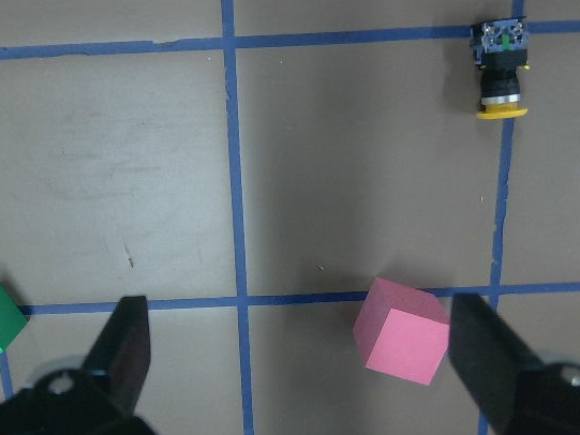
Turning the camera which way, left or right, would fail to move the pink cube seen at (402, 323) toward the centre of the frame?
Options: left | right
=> left
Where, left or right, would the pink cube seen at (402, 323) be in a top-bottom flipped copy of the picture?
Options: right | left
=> right
